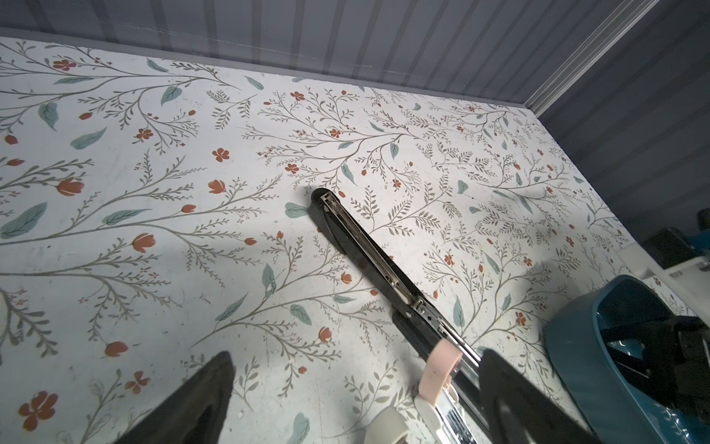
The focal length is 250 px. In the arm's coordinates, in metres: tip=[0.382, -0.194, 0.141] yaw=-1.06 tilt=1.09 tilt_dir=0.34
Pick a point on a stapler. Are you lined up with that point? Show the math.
Stapler: pixel (365, 249)
Going straight down, the gripper lands at: (301, 385)
Gap right in the image ≈ 0.045 m
Gap up in the image ≈ 0.103 m
Image right, in the arm's axes = (cos(yaw), sin(yaw)) = (cos(-1.06), sin(-1.06)) = (0.489, -0.872)
Image up, in the arm's axes = (-sin(yaw), cos(yaw)) = (0.872, 0.489)
Move = gap right · image right + gap up · image up = 0.045 · (0.489, -0.872) + 0.103 · (0.872, 0.489) = (0.112, 0.011) m
Target = tip + move = (0.382, -0.194) + (0.112, 0.011) = (0.494, -0.183) m
Length of the move = √(0.112² + 0.011²) = 0.113 m
Lined up (within 0.02 m)? 0.113 ≥ 0.02, so no
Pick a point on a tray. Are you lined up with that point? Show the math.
Tray: pixel (577, 345)
Going straight down, the gripper lands at: (301, 385)
Gap right in the image ≈ 0.268 m
Gap up in the image ≈ 0.031 m
Image right, in the arm's axes = (cos(yaw), sin(yaw)) = (cos(-1.06), sin(-1.06)) = (0.489, -0.872)
Image up, in the arm's axes = (-sin(yaw), cos(yaw)) = (0.872, 0.489)
Move = gap right · image right + gap up · image up = 0.268 · (0.489, -0.872) + 0.031 · (0.872, 0.489) = (0.158, -0.219) m
Target = tip + move = (0.382, -0.194) + (0.158, -0.219) = (0.540, -0.413) m
Length of the move = √(0.158² + (-0.219)²) = 0.270 m
Lined up (within 0.02 m)? 0.270 ≥ 0.02, so no
